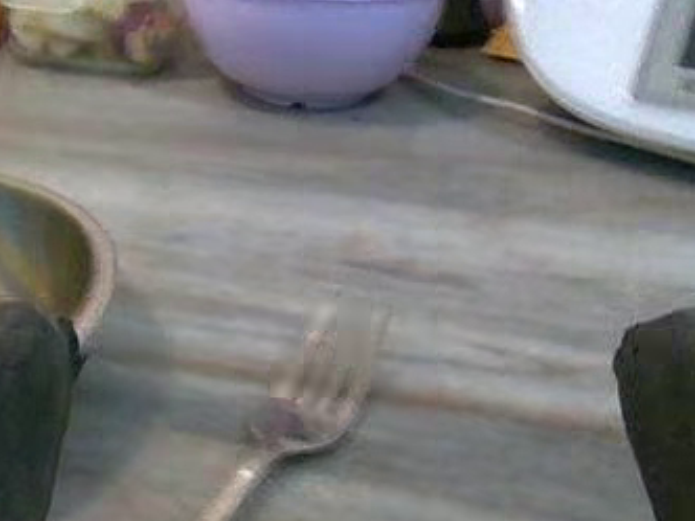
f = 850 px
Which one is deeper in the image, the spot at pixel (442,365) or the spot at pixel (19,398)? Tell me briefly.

The spot at pixel (442,365) is further away.

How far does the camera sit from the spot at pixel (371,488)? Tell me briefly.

19.3 centimeters, roughly.

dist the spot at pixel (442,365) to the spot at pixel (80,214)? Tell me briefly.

The distance is about 11.2 centimeters.

